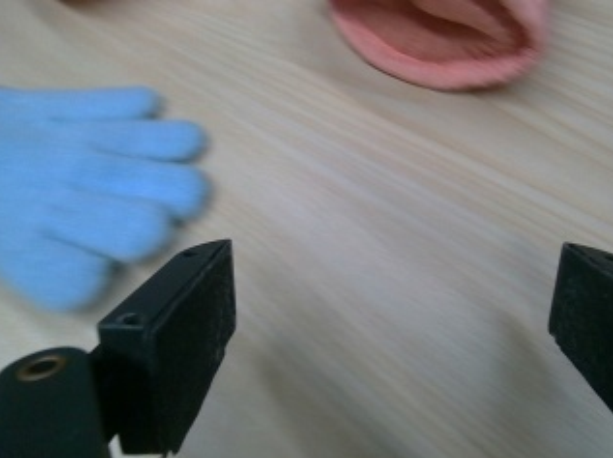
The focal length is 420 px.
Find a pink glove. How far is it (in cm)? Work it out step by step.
Location: (447, 43)
Edges: (350, 45), (542, 45)
Span in the image = 542 − 350 = 192 px
Physical span ≈ 7.1 cm
Distance from the camera = focal length × physical span ÷ span in the image = 420 × 7.1 ÷ 192 = 15.5 cm
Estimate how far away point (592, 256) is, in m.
0.081
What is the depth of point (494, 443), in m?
0.101
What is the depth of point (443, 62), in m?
0.156
